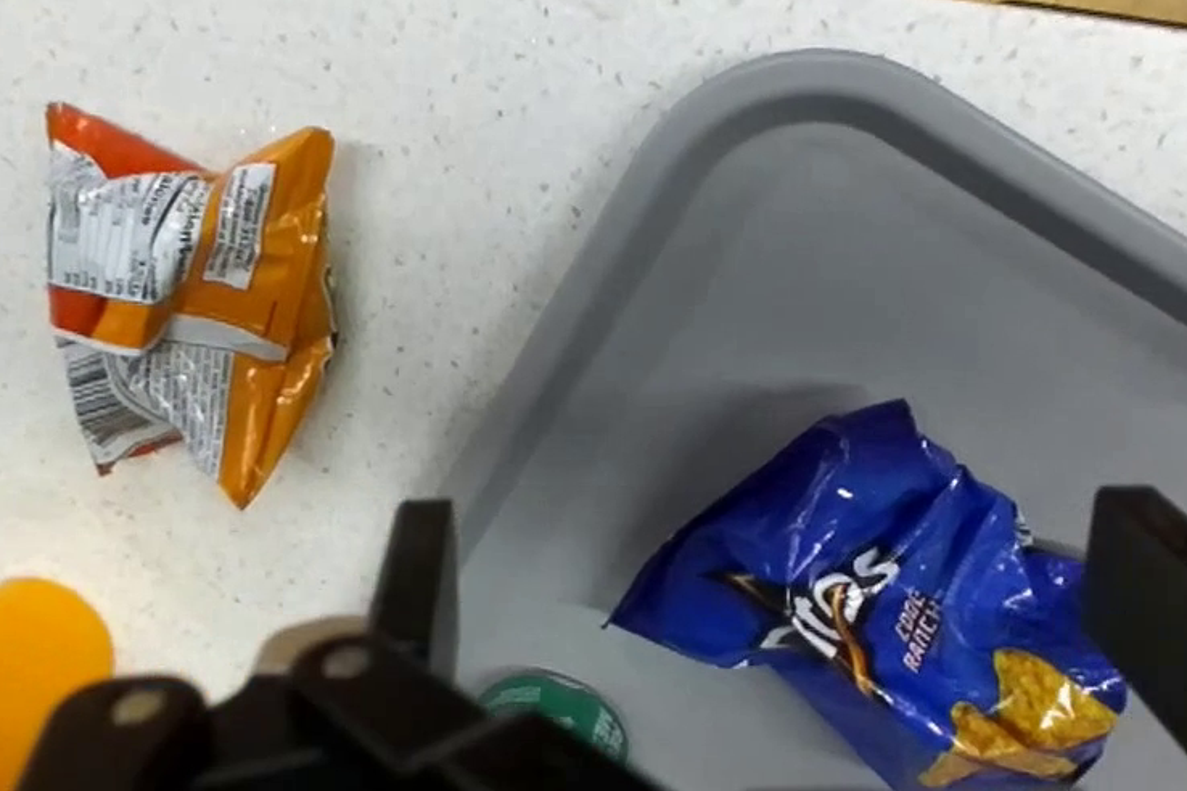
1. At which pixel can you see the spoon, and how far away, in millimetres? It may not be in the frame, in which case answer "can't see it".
can't see it
2. Before the grasp: does the crumpled blue chip bag at [862, 598] fit within a 300 mm grip aperture? It may not be in the frame, in which case answer "can't see it".
Yes
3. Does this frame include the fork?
No
4. Point to the orange chip bag. It may not be in the frame, in which case answer "can't see it".
[195, 301]
